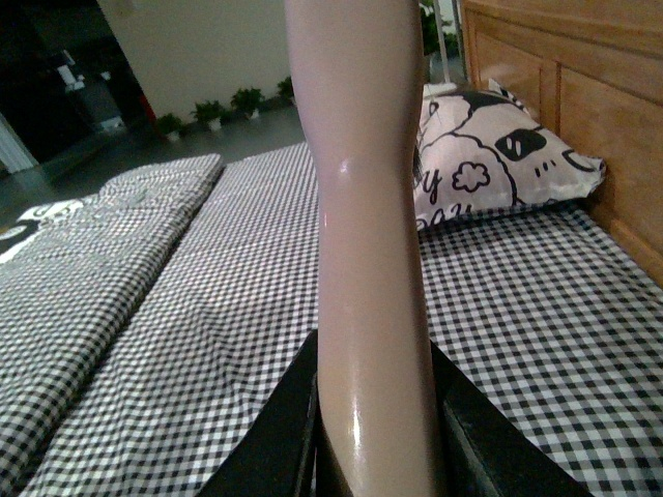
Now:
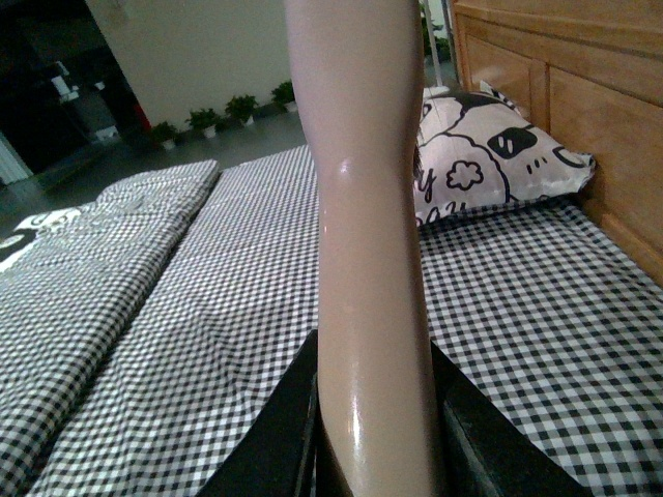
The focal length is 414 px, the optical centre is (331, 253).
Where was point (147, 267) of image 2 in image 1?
[148, 263]
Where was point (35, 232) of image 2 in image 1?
[38, 223]
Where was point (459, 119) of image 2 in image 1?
[467, 119]
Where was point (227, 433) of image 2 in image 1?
[224, 435]
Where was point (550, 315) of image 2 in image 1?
[555, 323]
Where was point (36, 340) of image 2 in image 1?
[35, 334]
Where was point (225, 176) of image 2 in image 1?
[228, 171]
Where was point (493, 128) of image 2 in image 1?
[501, 129]
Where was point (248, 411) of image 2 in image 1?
[245, 413]
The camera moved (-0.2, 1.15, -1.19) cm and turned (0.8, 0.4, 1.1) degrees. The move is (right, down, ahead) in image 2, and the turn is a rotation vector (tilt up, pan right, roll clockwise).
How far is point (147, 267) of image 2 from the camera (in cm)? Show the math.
Match in image 1: (148, 263)
Lens distortion: small
Corrected for the turn = (148, 263) rotated by (-0.8, -0.4, -1.1) degrees = (145, 272)
Parallax in y = 272 − 267 = 5 px, too small to triangulate
Depth ≈ 104.6 cm
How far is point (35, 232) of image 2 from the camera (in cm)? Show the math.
Match in image 1: (38, 223)
Lens distortion: small
Corrected for the turn = (38, 223) rotated by (-0.8, -0.4, -1.1) degrees = (33, 234)
Parallax in x = 33 − 35 = -2 px, too small to triangulate
Depth ≈ 161.6 cm
